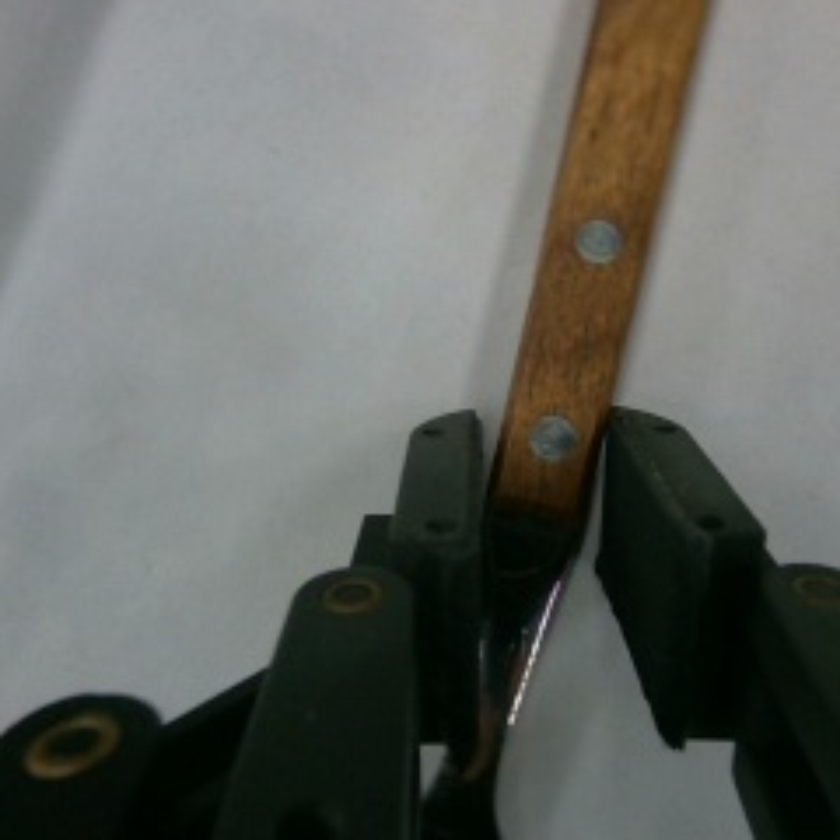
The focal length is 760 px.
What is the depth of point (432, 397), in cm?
11.2
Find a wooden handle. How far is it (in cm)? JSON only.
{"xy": [558, 446], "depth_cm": 9.0}
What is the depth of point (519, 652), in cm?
10.5
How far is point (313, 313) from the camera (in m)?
0.112
